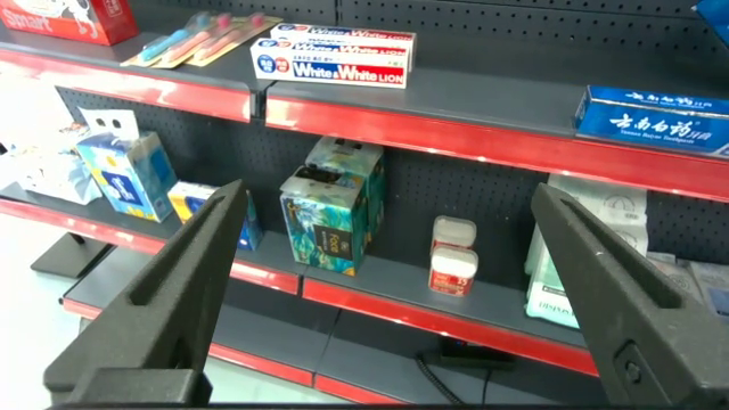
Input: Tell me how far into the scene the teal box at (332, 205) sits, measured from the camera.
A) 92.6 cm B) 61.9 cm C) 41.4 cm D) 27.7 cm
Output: B
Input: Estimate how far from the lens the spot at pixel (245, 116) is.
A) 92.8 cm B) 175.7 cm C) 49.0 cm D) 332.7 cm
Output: C
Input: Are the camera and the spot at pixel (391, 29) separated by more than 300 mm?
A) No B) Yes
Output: B
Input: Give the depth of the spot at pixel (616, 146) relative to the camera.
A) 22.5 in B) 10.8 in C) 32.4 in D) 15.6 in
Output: D
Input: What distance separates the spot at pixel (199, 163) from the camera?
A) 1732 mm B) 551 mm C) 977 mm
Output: C
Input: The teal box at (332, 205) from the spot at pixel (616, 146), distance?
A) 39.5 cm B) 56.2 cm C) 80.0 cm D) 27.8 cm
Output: A
